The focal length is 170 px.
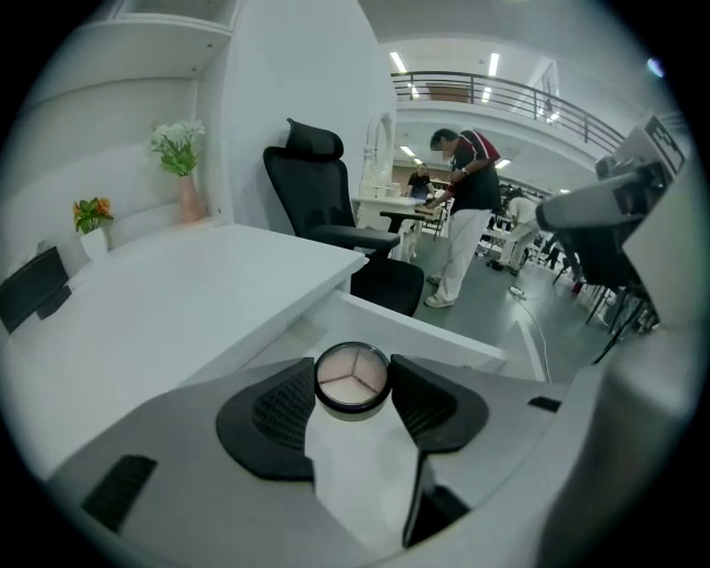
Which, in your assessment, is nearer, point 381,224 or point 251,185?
point 251,185

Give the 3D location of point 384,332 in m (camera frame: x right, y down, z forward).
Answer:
(0.039, 0.065, 0.197)

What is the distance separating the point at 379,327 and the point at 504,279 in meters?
2.733

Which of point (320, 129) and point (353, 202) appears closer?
point (320, 129)

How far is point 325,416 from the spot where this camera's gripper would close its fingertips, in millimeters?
111

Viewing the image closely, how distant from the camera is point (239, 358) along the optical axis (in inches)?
3.49

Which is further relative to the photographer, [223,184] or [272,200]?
[272,200]

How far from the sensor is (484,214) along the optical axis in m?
0.943

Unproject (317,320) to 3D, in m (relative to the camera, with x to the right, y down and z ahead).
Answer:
(-0.055, 0.066, 0.259)

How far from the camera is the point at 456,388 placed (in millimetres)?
50

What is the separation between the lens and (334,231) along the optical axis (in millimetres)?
420

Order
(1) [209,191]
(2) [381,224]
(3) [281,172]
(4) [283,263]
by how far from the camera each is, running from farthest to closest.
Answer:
(2) [381,224] → (3) [281,172] → (1) [209,191] → (4) [283,263]

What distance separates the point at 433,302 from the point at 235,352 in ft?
4.645

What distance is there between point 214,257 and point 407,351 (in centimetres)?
27.9

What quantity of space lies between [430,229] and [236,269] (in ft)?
13.026

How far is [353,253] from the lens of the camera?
8.46 inches

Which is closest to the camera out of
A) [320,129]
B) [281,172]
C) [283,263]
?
[283,263]

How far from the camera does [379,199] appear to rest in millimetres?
1212

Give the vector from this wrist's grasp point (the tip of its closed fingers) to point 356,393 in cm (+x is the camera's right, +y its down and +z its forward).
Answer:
(-0.6, 0.8, -3.0)

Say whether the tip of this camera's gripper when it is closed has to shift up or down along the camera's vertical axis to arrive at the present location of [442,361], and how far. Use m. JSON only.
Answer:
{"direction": "down", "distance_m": 0.042}

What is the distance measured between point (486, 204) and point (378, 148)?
42.07 inches

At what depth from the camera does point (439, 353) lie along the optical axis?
0.548ft

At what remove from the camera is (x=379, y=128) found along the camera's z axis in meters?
1.231

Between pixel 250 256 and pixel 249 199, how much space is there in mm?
574

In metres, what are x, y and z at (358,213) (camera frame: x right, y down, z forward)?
(0.054, -0.537, 1.313)

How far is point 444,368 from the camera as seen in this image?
0.220 ft

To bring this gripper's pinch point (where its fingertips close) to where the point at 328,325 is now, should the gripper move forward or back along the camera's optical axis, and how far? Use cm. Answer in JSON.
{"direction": "forward", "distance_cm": 13.9}
